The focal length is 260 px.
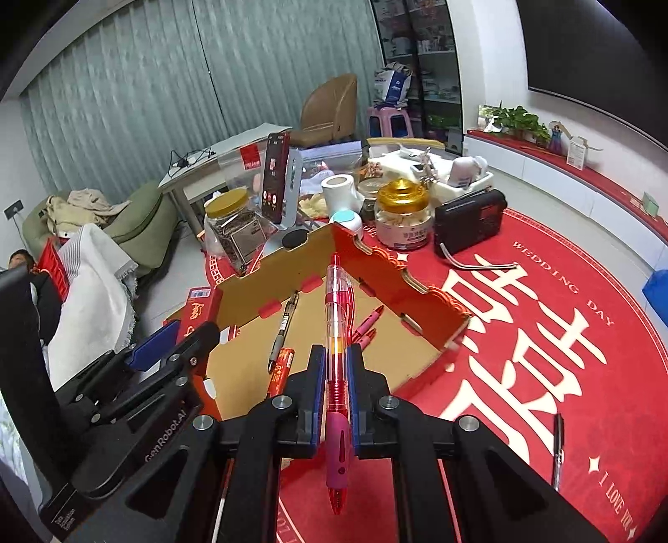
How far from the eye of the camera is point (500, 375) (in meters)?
0.248

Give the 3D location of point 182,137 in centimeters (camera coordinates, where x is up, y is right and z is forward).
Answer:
(119.2, -124.0, 154.3)

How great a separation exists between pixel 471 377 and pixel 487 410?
0.151ft

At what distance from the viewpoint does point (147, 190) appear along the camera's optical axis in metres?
1.433

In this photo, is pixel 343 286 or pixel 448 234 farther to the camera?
pixel 448 234

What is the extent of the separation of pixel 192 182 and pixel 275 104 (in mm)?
1204

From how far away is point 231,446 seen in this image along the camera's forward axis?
60 mm

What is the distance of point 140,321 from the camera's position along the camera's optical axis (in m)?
1.121

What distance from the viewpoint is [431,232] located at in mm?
450

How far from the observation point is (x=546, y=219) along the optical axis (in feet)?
3.386

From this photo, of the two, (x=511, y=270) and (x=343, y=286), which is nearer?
(x=343, y=286)

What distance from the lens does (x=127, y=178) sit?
4.831 ft

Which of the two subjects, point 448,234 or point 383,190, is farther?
point 383,190

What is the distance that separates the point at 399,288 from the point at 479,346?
0.425 feet

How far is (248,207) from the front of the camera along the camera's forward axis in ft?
1.747

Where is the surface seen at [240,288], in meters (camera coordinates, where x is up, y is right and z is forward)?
(-0.004, -0.136, 0.347)

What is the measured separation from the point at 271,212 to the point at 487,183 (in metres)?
0.404
